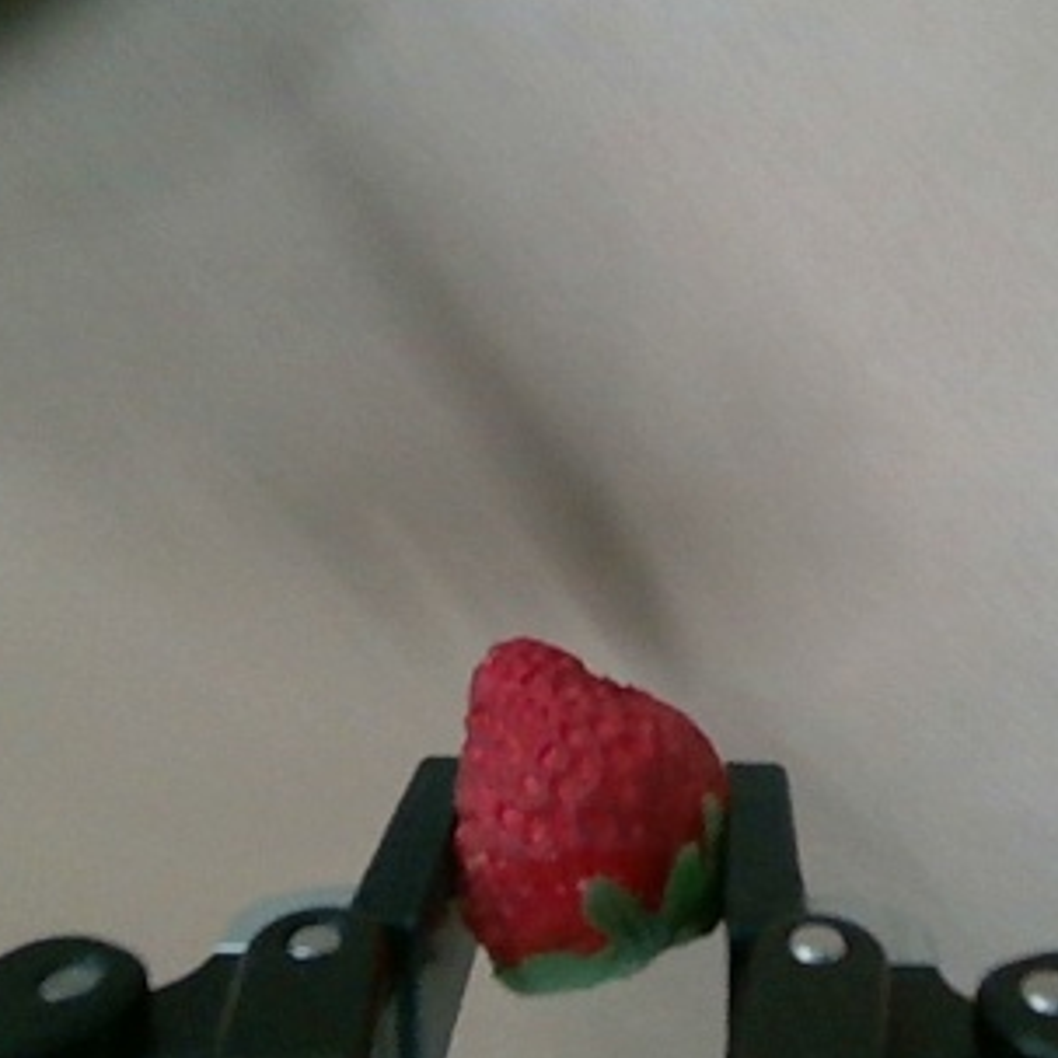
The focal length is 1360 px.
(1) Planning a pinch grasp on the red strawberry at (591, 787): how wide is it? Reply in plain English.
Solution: Somewhere near 2.7 cm.
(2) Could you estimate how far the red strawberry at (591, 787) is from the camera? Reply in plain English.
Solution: Looks like 13.6 cm.
